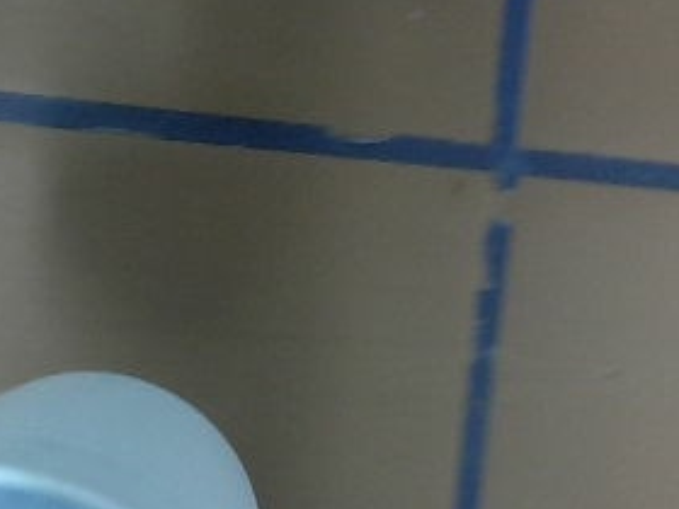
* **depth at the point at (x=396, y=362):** 40cm
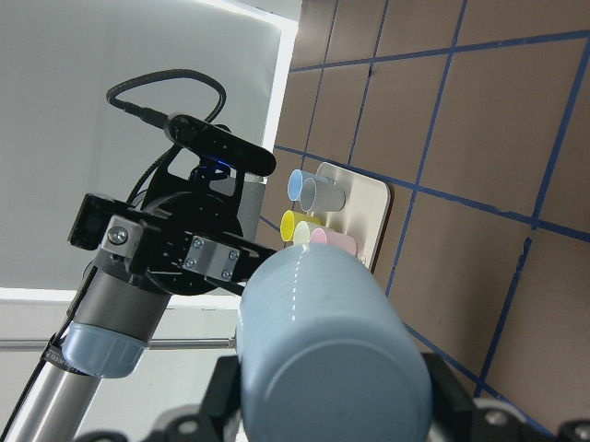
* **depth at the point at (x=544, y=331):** 53cm
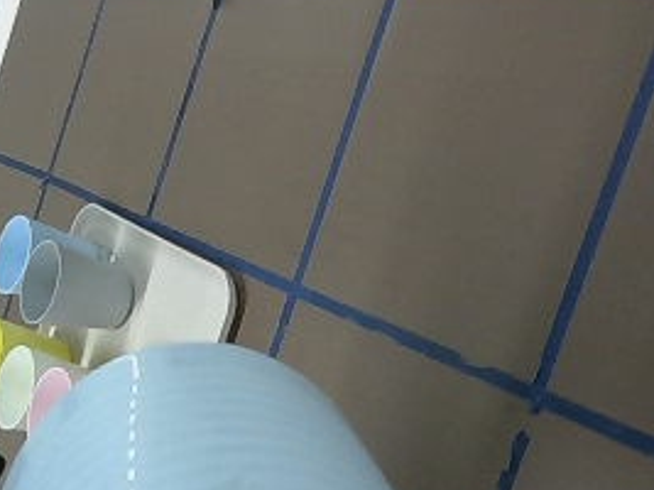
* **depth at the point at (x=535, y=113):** 72cm
